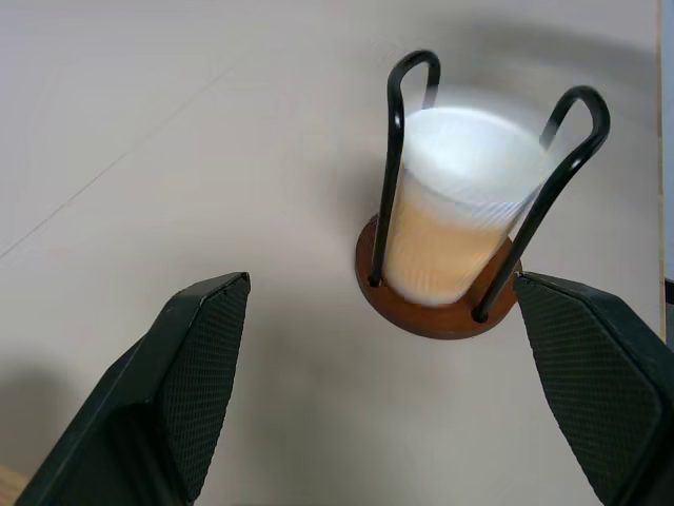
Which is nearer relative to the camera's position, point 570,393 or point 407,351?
point 570,393

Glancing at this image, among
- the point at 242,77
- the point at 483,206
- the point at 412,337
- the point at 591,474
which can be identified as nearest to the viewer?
the point at 591,474

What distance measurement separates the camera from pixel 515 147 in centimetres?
19.5

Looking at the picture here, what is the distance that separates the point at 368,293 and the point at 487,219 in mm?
91

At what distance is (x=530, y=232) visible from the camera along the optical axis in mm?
182

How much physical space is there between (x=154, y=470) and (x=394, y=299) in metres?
0.194

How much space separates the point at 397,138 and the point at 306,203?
0.437 feet

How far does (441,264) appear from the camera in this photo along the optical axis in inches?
8.32

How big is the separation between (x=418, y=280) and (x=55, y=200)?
0.902 feet

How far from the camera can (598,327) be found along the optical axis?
0.070 metres

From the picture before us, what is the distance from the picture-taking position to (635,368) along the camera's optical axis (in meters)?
0.062

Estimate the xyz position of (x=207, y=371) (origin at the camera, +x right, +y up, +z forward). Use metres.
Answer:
(-0.023, -0.021, 0.075)

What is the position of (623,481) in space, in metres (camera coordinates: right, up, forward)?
(0.045, -0.036, 0.065)

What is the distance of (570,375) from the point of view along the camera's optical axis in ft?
0.259

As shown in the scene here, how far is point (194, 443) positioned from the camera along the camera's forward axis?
0.226ft

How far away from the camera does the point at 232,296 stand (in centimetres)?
9.2

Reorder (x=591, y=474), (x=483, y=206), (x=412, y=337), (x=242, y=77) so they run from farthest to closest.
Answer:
(x=242, y=77)
(x=412, y=337)
(x=483, y=206)
(x=591, y=474)

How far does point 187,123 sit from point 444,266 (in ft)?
0.867

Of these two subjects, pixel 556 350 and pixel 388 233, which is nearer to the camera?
pixel 556 350

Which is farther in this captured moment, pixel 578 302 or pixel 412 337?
pixel 412 337

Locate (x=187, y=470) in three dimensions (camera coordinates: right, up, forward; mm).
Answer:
(-24, -35, 67)

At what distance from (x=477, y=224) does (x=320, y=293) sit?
0.109 meters

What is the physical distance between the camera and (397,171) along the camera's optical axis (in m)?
0.186
